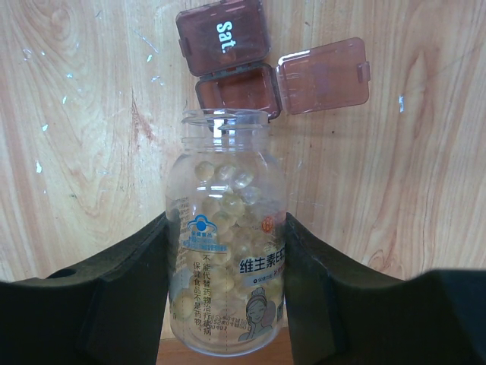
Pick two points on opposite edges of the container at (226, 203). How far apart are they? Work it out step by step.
Physical span ≈ 4.4 cm
Edges: (170, 233), (282, 233)
Span in the image = 282 − 170 = 112 px
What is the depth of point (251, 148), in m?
0.113
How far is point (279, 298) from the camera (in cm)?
11.9
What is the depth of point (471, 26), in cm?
15.3
